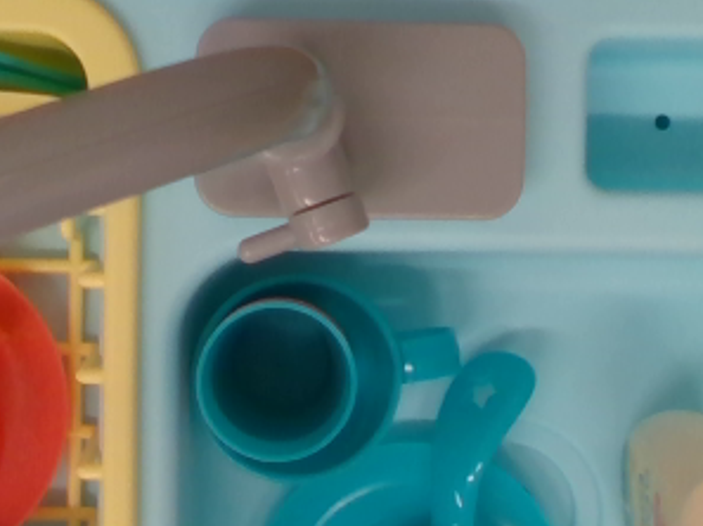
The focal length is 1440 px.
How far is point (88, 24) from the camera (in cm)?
36.8
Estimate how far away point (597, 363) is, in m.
0.443
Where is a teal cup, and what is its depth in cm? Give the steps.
Pixel: (299, 368)
Edges: (247, 287), (378, 437)
Size in the image = sqrt((378 - 247)**2 + (437 - 287)**2) = 199 px
Actual size ~ 5.5 cm
Depth = focal length * actual size / size in the image = 1440 * 5.5 / 199 = 39.8 cm
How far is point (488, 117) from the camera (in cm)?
36.1
